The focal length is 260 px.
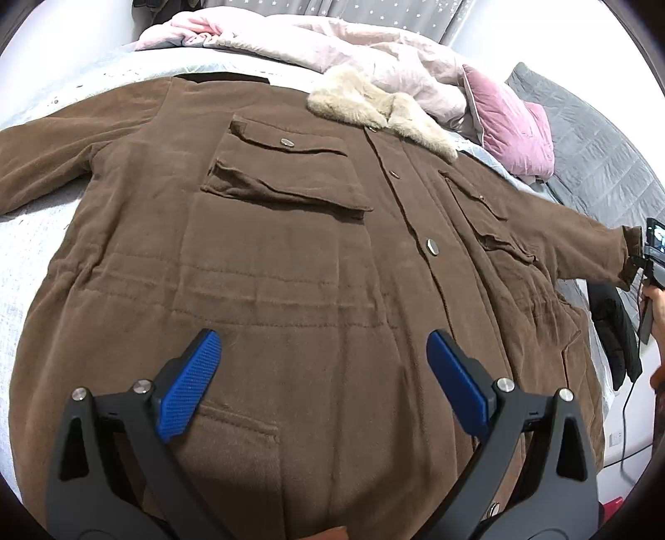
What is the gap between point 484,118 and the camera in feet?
1.87

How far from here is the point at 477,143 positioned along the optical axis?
24.93 inches

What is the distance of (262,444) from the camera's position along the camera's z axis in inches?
3.20

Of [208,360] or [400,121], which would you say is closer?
[208,360]

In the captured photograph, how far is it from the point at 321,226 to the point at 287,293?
5.3 cm

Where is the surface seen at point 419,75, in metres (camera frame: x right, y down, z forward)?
(0.262, -0.521, 0.524)

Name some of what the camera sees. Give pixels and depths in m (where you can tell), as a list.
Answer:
- beige fur collar (374, 106)
- pale pink quilt (353, 46): 0.511 m
- pale checked bedspread (29, 233)
- large brown coat (291, 258): 0.136 m

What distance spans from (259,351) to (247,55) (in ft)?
2.30

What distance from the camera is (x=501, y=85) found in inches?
22.41

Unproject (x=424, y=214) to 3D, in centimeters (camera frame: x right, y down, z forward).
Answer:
(8.3, -4.2, 19.9)

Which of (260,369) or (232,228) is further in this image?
(232,228)

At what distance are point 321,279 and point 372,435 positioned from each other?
0.08 m

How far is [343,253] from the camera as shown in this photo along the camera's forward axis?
0.495 feet

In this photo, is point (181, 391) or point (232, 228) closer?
point (181, 391)

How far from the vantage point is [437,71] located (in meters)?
0.57

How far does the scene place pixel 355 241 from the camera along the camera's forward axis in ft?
0.53

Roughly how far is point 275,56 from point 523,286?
0.70 m

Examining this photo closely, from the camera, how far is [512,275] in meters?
0.18
